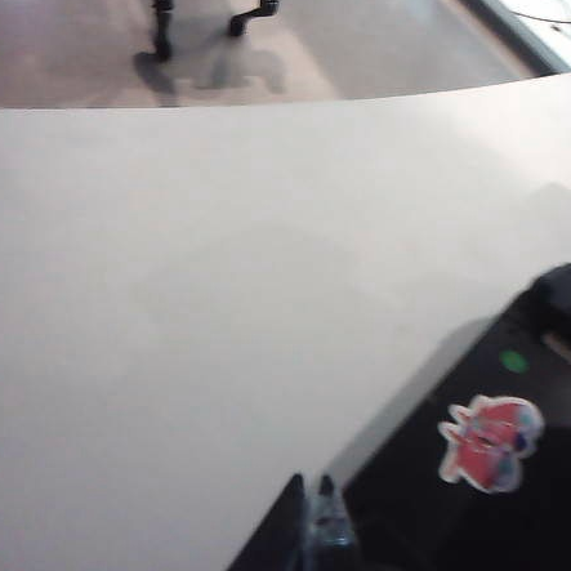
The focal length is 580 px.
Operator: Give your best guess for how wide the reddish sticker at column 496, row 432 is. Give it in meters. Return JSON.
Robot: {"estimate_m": 0.036}
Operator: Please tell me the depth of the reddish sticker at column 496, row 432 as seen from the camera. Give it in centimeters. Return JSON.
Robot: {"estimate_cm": 23.2}
